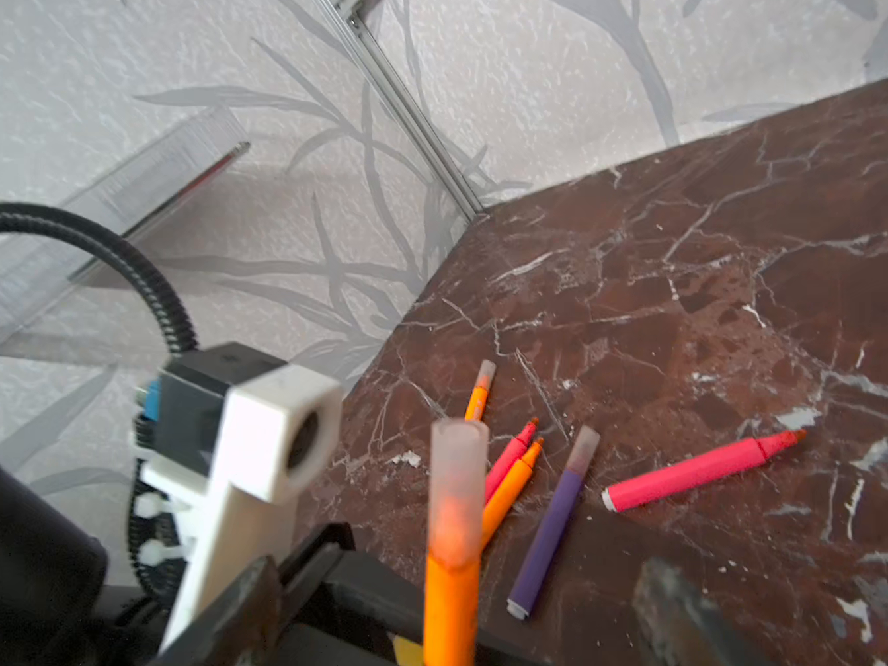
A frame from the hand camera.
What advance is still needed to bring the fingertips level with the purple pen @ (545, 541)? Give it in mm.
147
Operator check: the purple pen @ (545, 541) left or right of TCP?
right
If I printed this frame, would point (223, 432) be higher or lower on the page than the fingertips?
higher
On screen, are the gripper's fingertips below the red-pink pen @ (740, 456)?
yes
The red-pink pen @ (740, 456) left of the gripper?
no
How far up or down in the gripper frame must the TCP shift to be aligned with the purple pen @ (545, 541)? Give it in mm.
177 down
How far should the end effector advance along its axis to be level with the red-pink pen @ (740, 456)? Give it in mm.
141
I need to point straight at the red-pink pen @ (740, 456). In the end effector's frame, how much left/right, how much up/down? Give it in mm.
176 to the right; 101 down
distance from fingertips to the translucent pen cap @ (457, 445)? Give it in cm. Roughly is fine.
3
